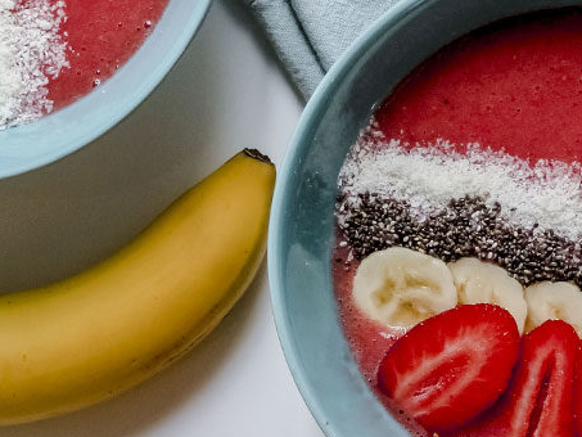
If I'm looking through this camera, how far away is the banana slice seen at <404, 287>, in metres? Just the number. 0.463
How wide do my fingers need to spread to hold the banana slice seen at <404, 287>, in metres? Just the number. 0.028
